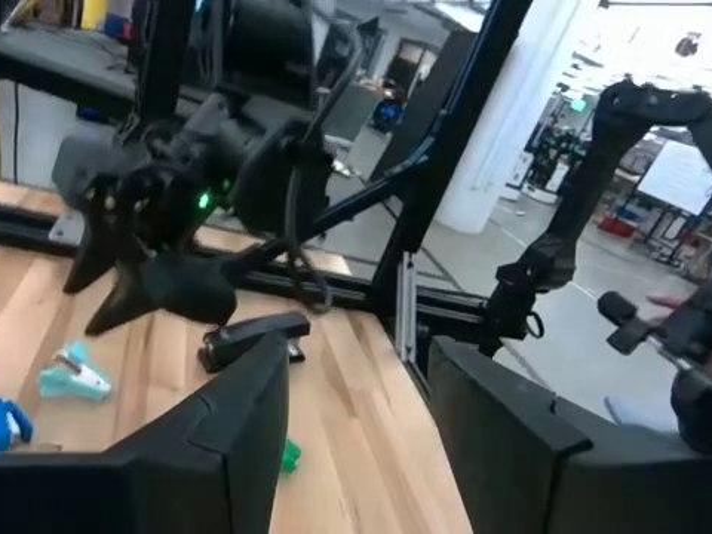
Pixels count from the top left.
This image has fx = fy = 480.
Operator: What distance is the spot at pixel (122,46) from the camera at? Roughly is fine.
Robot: 110 cm
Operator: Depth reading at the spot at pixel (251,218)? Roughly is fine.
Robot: 29 cm
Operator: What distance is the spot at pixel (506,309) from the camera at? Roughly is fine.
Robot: 81 cm
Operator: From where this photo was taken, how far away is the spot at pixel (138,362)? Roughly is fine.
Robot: 45 cm
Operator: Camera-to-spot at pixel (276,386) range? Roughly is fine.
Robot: 9 cm
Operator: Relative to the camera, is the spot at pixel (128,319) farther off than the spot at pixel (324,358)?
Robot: nope
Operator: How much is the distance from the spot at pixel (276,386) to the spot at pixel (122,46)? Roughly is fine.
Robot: 127 cm
